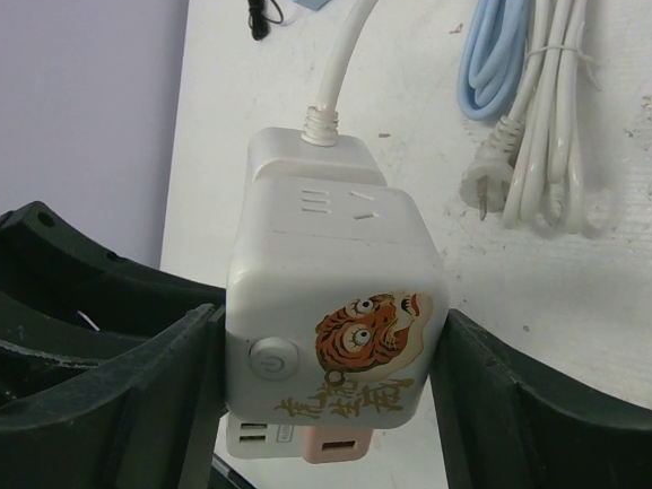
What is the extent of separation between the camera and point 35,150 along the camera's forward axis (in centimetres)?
60.6

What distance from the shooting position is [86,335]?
180 mm

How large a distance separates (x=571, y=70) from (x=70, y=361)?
277 millimetres

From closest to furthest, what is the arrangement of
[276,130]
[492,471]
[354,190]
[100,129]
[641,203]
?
[492,471] → [354,190] → [276,130] → [641,203] → [100,129]

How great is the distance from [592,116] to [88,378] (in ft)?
0.934

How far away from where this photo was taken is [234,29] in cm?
58.4

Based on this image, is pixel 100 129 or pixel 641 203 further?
pixel 100 129

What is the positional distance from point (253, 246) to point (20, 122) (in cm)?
60.4

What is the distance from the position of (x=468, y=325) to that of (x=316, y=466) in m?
0.351

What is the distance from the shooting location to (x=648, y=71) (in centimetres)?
25.3

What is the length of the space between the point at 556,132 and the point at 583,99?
29 mm

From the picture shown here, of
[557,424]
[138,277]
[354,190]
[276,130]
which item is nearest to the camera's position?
[557,424]

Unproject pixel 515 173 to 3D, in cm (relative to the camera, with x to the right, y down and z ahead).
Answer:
(11.0, -4.1, 28.2)

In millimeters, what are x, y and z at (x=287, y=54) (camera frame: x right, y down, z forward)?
(-38, -191, 499)

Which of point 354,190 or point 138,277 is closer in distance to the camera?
point 354,190

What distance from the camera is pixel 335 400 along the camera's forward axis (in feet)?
0.423

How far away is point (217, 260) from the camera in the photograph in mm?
574

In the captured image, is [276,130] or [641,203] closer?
[276,130]

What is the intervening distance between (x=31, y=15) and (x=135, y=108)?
15.2 centimetres

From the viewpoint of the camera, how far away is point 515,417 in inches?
2.99

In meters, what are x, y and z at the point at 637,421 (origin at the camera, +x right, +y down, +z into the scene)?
(0.040, 0.023, 0.060)

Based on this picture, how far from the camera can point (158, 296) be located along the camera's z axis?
222 millimetres

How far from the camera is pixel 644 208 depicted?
250mm
